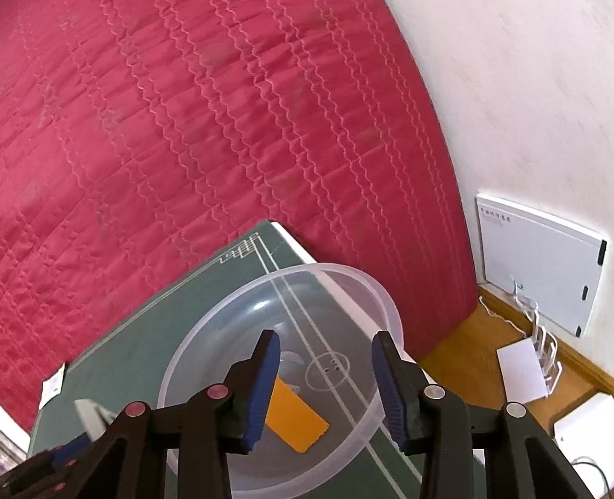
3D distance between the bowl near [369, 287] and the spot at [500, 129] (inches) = 22.3
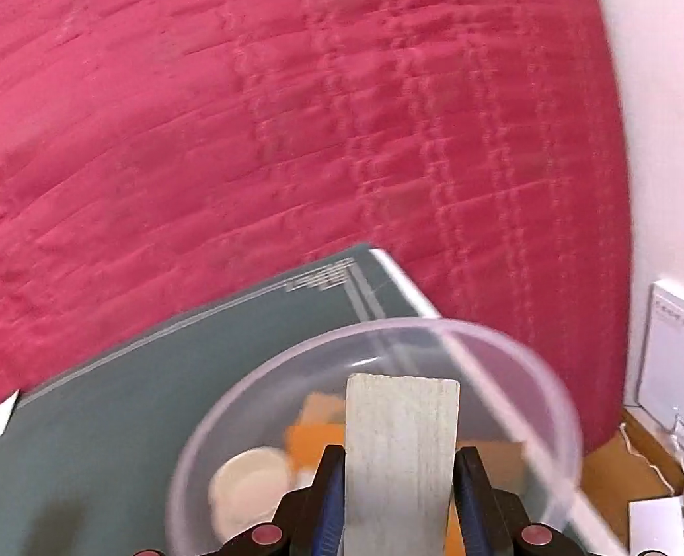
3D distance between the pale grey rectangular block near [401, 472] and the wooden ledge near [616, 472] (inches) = 40.1
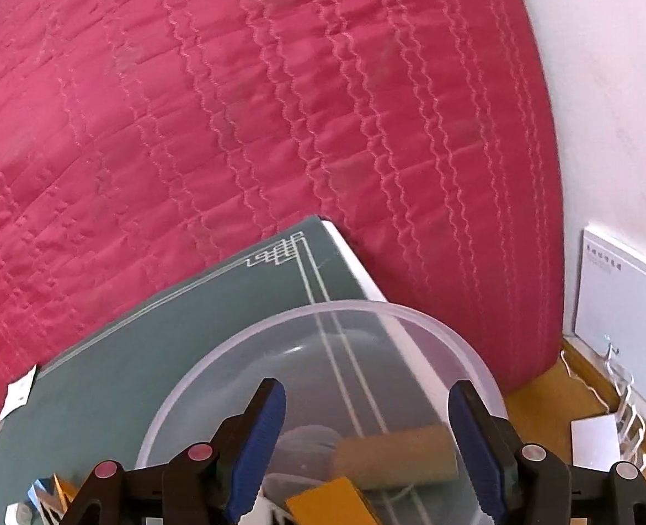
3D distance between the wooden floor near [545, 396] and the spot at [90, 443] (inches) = 41.3
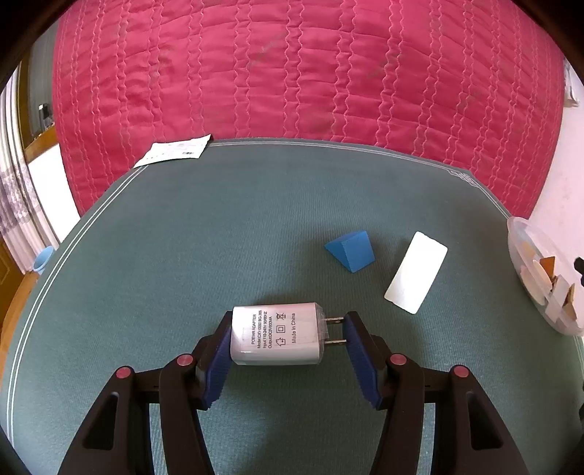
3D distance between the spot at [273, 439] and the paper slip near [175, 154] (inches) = 17.6
